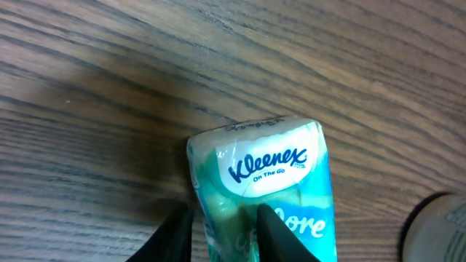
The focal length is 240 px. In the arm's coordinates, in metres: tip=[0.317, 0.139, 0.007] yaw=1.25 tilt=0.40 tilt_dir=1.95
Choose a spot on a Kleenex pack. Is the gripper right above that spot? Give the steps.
Kleenex pack: at (259, 159)
Spot straight below the gripper: (230, 216)
Offset right in the image ~ 0.007 m
Offset up in the image ~ 0.026 m
Image right, in the arm's axes = (cos(yaw), sin(yaw)) = (cos(1.25), sin(1.25)) = (0.315, 0.949)
Image up, in the arm's axes = (-sin(yaw), cos(yaw)) = (-0.949, 0.315)
Move = offset right * image right + offset up * image up = 0.007 * (0.315, 0.949) + 0.026 * (-0.949, 0.315) = (-0.022, 0.015) m
Target = tip + move = (0.317, 0.139) + (-0.022, 0.015) = (0.295, 0.154) m
Length of the move = sqrt((-0.022)**2 + 0.015**2) = 0.027 m
Lined up (within 0.02 m)? 0.027 >= 0.02, so no
